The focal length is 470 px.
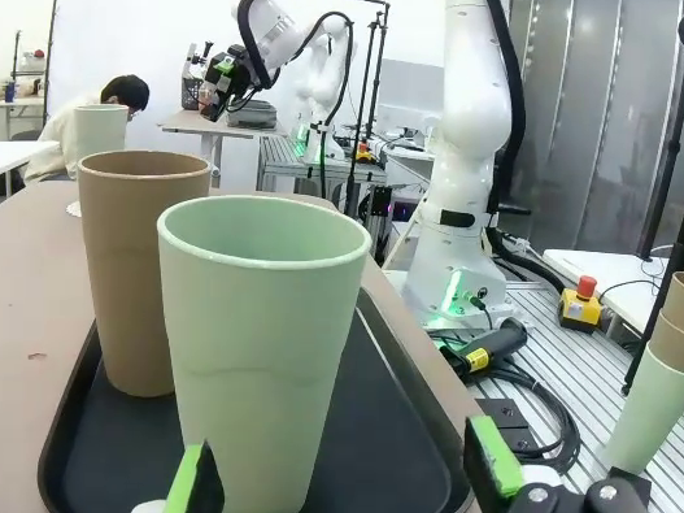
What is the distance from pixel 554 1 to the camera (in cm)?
326.7

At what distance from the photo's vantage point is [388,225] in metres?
2.365

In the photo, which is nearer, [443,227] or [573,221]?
[443,227]

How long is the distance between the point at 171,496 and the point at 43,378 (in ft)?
0.929

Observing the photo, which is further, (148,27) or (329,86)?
(148,27)

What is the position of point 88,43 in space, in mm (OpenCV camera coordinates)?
(-1719, -1450, 2647)

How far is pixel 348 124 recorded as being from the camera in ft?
8.415

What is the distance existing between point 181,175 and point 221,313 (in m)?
0.123

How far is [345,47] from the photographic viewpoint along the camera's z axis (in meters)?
1.981

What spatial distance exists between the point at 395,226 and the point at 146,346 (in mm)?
2118

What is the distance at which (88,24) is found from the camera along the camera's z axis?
259.7 centimetres

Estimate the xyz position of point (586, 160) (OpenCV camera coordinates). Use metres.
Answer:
(1.803, -0.719, 3.117)

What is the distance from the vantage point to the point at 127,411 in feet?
0.930

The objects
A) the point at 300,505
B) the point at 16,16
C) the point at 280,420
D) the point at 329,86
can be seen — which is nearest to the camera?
the point at 280,420

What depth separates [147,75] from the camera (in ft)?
9.450

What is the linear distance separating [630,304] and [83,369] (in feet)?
2.995

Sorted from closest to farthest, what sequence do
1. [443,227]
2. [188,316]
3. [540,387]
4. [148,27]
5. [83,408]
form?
[188,316]
[83,408]
[540,387]
[443,227]
[148,27]

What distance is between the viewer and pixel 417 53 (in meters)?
3.222

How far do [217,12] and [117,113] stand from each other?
279.0cm

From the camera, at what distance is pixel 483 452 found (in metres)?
0.104

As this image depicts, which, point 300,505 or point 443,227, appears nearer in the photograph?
point 300,505

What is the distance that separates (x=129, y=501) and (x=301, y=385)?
13.5 cm

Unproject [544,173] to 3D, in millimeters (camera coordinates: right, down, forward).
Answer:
(1671, -693, 3608)
